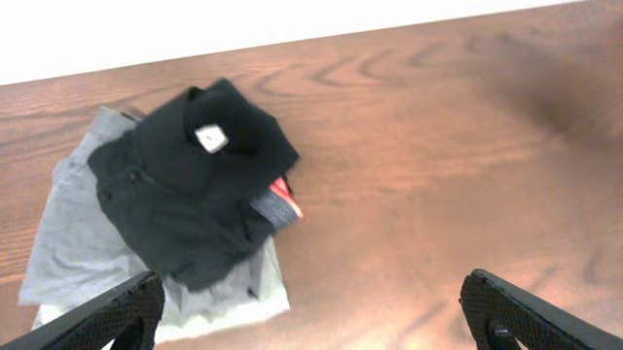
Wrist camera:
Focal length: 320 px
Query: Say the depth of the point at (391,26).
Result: approx. 66.7 centimeters
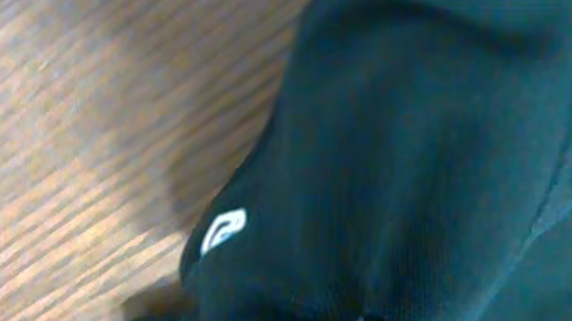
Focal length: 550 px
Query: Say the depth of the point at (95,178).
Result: approx. 21.2 centimeters
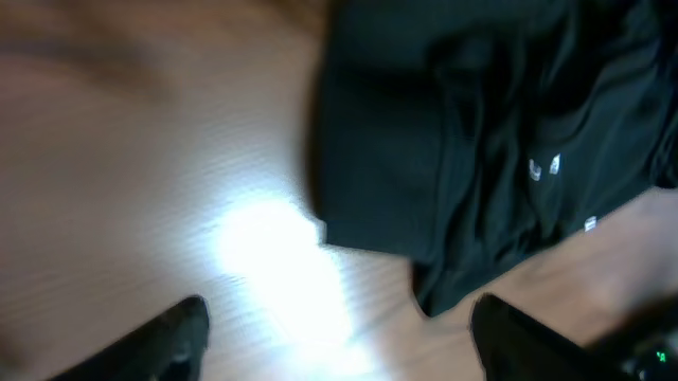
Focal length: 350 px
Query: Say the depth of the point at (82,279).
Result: approx. 16.1 centimeters
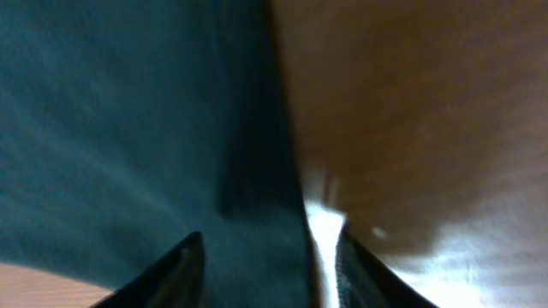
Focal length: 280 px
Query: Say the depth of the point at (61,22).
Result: approx. 10.7 centimeters
